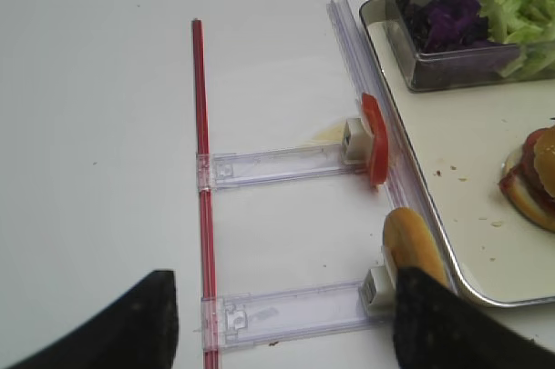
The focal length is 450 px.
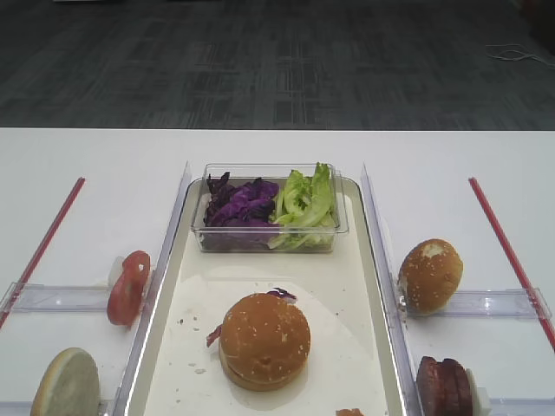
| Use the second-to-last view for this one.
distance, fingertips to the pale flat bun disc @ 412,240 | 15.1cm |
